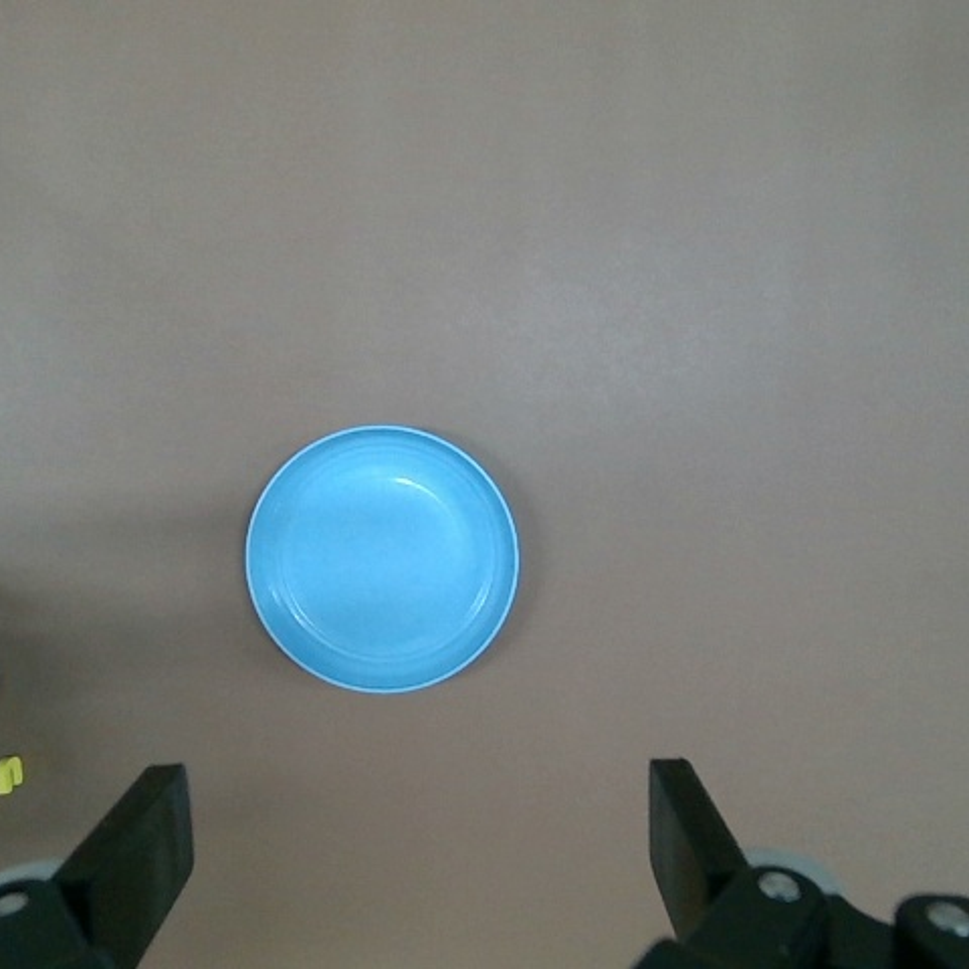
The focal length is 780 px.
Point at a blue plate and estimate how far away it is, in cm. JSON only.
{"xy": [380, 556], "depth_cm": 58.5}
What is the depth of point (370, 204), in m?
0.568
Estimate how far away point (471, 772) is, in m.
0.610
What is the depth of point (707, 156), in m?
0.567
